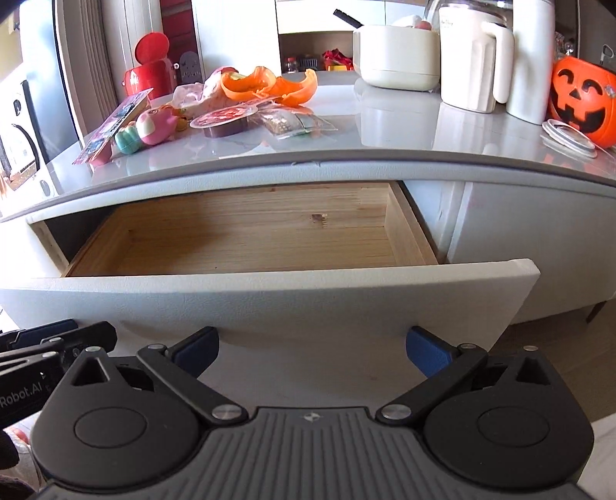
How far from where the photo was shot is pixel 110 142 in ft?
0.69

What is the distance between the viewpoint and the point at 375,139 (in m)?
0.19

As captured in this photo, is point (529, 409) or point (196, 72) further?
point (196, 72)

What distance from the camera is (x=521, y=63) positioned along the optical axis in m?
0.23

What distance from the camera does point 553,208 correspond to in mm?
194

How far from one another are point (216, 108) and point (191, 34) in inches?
64.74

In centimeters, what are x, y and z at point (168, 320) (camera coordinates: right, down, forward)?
(-6.5, 2.8, 11.6)

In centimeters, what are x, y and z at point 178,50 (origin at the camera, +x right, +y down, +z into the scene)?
(-82.5, -128.4, 126.6)

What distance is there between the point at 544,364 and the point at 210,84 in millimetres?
343

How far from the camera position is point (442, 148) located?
0.17 meters

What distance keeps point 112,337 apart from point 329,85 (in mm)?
442

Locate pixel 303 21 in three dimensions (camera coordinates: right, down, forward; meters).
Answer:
(-0.043, -1.214, 1.092)

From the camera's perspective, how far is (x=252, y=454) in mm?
43

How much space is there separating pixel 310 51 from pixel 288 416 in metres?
1.81

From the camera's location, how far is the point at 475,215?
0.680ft

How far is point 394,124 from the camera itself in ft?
0.71

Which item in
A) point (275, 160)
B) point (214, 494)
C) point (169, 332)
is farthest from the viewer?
point (275, 160)

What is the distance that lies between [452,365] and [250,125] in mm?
230

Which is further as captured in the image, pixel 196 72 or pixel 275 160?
pixel 196 72

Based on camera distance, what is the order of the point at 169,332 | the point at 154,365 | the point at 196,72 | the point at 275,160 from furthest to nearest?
the point at 196,72 > the point at 275,160 > the point at 169,332 > the point at 154,365

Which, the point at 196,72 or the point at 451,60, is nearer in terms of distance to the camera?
the point at 451,60

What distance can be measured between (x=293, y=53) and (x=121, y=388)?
1785 millimetres

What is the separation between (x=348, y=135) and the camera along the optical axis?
194mm
